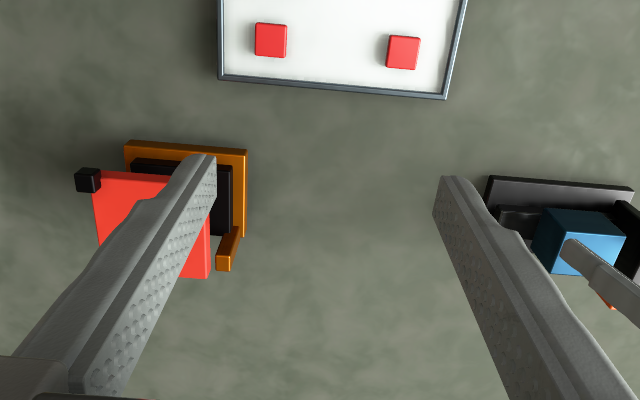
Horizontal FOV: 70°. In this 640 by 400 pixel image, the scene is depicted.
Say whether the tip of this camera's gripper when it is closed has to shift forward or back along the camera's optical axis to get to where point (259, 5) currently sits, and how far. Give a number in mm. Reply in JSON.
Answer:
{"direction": "forward", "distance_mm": 200}

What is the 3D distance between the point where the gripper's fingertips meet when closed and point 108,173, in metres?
0.256

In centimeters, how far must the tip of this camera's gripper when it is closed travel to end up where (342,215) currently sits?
29.8

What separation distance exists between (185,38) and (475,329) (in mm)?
440

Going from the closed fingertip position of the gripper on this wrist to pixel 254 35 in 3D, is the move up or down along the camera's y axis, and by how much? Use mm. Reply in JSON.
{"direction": "up", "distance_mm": 132}

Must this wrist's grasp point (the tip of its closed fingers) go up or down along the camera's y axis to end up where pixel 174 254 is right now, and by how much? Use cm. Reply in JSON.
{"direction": "down", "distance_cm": 1.9}

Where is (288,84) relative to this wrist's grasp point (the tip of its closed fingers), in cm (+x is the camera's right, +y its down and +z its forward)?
(-3.0, -9.4, 22.2)

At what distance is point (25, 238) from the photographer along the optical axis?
0.481 m

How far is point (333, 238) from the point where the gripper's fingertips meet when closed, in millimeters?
313

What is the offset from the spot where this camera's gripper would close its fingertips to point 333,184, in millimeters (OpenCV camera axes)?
(11, -10, 281)

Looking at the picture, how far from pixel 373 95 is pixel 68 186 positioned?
31.3 centimetres

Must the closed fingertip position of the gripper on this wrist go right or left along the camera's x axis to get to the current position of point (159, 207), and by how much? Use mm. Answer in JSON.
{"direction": "left", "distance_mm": 47}

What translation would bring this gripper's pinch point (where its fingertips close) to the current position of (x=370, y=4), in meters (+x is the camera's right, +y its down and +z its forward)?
(0.038, -0.153, 0.198)

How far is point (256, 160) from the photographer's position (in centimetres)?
43.8

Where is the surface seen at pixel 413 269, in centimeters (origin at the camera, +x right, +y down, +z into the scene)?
(10.2, 7.6, 49.5)

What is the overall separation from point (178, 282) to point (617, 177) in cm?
46.6

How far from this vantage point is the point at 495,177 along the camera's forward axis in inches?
17.14

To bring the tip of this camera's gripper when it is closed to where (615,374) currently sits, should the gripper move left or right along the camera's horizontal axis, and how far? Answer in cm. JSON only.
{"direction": "right", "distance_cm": 5.3}

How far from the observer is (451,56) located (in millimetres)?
379

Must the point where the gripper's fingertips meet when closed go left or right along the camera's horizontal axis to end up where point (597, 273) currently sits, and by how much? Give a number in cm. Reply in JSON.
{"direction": "right", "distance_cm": 19.7}
